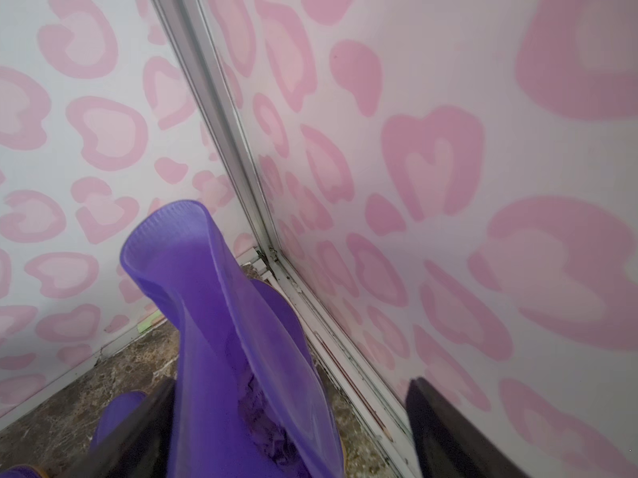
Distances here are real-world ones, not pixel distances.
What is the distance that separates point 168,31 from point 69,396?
0.454 meters

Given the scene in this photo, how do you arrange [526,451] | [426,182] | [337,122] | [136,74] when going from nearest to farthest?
1. [426,182]
2. [337,122]
3. [526,451]
4. [136,74]

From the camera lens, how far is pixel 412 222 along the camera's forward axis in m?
0.166

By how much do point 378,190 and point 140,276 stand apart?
0.141 m

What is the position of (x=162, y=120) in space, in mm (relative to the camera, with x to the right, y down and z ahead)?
(-174, -123, 279)

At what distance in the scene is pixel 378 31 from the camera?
4.60 inches

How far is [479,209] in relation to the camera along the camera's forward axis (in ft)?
0.413

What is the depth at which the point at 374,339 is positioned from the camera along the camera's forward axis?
1.094 feet

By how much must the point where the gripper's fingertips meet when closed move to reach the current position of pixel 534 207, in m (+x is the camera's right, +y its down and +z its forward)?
(0.088, -0.062, 0.013)

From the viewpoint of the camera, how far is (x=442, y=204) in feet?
0.460

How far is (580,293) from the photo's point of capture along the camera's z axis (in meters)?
0.111

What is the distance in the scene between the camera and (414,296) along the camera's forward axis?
0.687 ft

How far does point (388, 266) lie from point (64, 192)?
1.093 feet

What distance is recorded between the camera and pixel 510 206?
0.374 ft

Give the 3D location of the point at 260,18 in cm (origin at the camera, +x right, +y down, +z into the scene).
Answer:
(-3.9, -13.6, 17.4)

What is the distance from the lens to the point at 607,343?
11.4 cm

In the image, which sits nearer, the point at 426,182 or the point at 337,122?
the point at 426,182

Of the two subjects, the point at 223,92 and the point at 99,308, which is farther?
the point at 99,308

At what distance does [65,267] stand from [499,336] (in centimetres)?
43.3

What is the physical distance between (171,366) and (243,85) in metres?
0.349

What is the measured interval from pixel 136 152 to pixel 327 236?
230mm

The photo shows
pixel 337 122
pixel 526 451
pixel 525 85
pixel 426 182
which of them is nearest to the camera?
pixel 525 85

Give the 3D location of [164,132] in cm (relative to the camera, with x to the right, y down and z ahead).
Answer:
(-17.7, -11.3, 28.8)

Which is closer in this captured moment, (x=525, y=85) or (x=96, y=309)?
(x=525, y=85)

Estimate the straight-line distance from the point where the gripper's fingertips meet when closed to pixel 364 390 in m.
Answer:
0.289

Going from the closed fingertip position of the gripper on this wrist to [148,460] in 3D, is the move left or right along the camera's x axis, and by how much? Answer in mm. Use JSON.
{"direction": "left", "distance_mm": 30}

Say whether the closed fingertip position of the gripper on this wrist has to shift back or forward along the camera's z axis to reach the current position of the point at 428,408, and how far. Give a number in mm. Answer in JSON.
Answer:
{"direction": "back", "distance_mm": 21}
